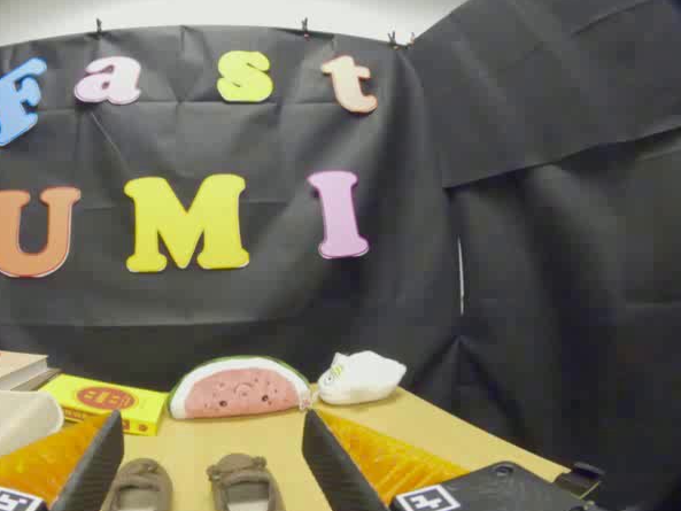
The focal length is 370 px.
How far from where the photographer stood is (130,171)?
97.0 cm

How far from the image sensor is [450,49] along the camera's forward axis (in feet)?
3.669

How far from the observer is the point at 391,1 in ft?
4.574

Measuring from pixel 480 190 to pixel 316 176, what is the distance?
1.776 ft

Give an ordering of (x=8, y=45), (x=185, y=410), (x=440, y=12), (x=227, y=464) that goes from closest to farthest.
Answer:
(x=227, y=464)
(x=185, y=410)
(x=8, y=45)
(x=440, y=12)

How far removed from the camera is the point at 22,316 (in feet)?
2.551

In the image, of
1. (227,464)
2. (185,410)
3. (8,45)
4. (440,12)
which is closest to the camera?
(227,464)

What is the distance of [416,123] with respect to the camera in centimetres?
127.9

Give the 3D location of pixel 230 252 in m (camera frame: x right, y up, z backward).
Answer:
(-0.318, 0.011, -1.040)

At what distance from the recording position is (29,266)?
2.677 ft

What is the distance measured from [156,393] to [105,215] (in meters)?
0.628

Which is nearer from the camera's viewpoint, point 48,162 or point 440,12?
point 48,162

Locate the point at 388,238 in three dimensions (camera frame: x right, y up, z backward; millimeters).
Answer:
(160, 62, -1201)

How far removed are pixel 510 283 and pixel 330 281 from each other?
1.858 feet

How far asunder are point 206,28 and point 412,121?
2.897 ft

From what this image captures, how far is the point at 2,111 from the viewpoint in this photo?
2.686ft

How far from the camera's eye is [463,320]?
120.7cm

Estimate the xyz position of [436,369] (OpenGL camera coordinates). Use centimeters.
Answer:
(36.4, -44.4, -122.2)

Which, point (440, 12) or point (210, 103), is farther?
point (440, 12)

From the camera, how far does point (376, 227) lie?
3.916ft

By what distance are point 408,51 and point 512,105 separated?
0.640 meters

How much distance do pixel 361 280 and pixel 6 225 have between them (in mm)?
1159

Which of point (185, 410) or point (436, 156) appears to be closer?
point (185, 410)
